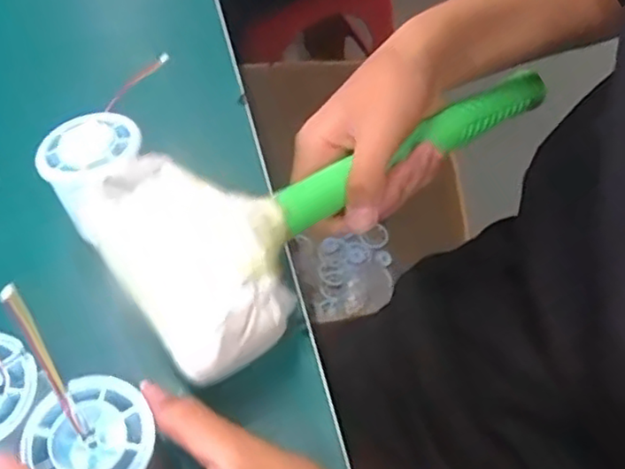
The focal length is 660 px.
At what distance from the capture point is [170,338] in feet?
1.021

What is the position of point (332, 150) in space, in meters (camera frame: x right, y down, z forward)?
(0.012, -0.050, 0.395)

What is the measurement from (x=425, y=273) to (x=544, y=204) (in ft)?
0.723

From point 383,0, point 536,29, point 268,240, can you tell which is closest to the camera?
point 268,240

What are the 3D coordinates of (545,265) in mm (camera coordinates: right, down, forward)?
(149, 20, 421)

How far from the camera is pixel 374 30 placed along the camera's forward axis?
1.100m

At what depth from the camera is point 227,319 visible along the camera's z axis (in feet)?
0.990

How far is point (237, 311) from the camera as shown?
0.304 m

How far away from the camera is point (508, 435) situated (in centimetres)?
44.4

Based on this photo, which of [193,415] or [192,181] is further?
[192,181]

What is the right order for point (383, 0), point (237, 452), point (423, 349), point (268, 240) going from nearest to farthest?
point (237, 452) < point (268, 240) < point (423, 349) < point (383, 0)

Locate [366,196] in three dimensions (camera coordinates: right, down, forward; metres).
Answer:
(0.031, -0.021, 0.372)

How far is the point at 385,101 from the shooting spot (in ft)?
1.231

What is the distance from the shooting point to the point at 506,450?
0.440 meters

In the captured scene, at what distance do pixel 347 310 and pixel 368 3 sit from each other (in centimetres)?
51.3

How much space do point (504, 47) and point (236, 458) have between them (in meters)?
0.304

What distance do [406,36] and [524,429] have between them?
0.871 feet

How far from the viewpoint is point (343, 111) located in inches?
15.42

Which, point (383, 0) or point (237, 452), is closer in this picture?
point (237, 452)

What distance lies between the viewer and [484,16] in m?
0.413

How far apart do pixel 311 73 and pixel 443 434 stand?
627mm

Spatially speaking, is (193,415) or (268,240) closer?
(193,415)

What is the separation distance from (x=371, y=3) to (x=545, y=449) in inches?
32.27
